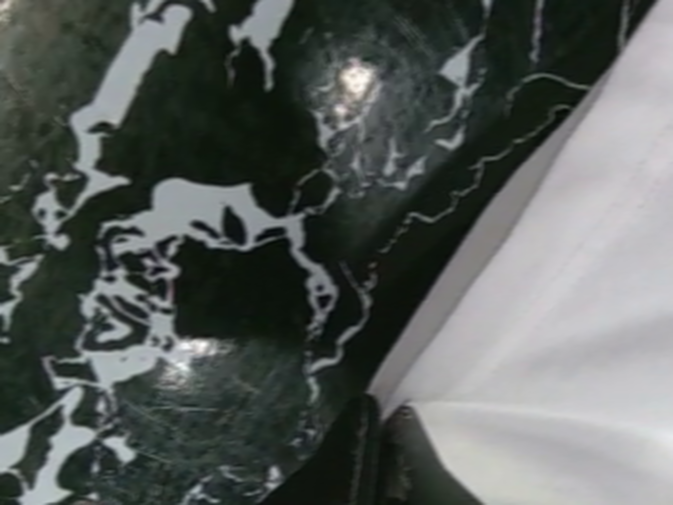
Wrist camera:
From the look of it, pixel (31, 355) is 0.153 m from the camera.
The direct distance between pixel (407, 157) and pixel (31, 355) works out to 0.085 m.
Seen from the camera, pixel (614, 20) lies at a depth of 0.147 m.
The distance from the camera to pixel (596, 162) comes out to 0.152 m.
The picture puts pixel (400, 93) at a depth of 0.145 m.
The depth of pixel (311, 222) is 0.152 m.
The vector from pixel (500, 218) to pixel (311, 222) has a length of 0.039 m.
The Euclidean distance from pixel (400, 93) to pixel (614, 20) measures 0.045 m.
